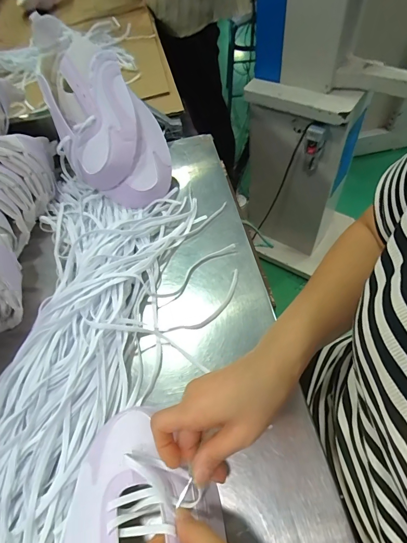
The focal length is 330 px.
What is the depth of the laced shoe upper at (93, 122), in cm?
50.9
